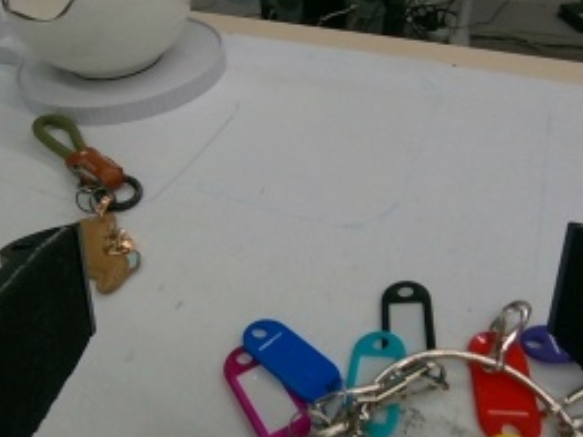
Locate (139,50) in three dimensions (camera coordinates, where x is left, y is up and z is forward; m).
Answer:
(0.108, 0.119, 0.339)

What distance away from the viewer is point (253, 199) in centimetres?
27.8

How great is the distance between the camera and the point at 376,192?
0.915 ft

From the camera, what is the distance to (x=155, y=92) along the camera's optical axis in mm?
343

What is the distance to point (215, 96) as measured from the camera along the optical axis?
36.2 centimetres

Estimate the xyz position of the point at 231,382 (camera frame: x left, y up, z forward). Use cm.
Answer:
(2.5, -6.6, 19.4)

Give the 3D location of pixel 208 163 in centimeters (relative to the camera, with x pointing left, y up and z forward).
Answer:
(5.2, 3.4, 30.3)

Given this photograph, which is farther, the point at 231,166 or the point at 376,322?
the point at 231,166

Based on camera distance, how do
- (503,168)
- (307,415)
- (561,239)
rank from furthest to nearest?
(503,168) → (561,239) → (307,415)

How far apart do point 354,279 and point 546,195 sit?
0.407 ft

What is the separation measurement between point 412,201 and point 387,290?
0.217 ft

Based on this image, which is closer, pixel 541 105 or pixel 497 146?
pixel 497 146

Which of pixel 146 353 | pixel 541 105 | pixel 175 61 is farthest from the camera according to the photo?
pixel 175 61

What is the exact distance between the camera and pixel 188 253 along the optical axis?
249 millimetres

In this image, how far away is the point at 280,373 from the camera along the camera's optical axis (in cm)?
19.4

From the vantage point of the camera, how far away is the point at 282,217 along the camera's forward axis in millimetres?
266

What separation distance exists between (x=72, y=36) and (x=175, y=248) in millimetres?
169

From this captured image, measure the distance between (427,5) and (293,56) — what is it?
180.7 centimetres

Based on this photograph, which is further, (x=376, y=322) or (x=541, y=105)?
(x=541, y=105)

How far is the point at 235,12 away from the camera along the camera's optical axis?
2.172m

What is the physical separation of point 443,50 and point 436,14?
1.675m

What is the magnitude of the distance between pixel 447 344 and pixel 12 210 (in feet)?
0.810

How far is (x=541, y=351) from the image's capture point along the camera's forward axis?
20.1cm
